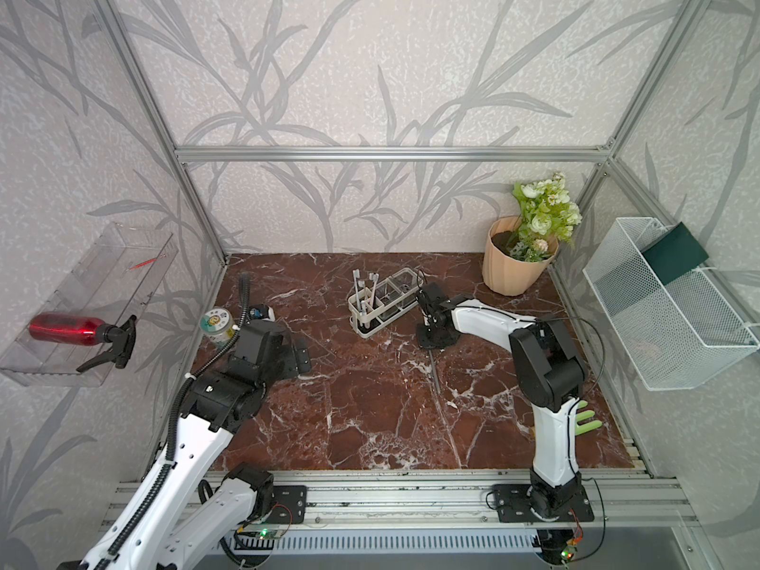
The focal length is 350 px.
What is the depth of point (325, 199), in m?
1.102
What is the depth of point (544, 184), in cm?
94.3
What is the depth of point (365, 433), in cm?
85.1
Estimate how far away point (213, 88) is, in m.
0.849
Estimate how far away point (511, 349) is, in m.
0.560
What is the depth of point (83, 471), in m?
0.688
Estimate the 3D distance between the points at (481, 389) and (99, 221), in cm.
97.3
